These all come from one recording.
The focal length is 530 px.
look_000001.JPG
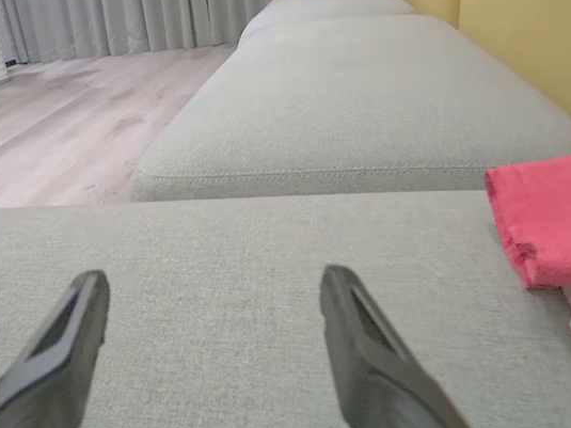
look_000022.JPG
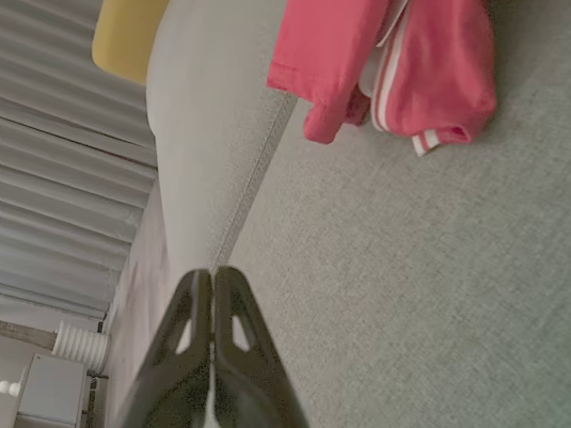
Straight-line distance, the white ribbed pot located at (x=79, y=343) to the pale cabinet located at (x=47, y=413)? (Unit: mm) 724 mm
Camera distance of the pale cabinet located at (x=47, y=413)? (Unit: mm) 2578 mm
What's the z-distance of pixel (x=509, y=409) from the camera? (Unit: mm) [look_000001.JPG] 217 mm
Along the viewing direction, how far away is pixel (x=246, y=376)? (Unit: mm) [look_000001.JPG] 233 mm
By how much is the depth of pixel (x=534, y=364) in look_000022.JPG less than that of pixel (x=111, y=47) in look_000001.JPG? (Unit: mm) 3476 mm
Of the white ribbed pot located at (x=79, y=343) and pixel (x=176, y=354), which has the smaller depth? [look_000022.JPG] pixel (x=176, y=354)
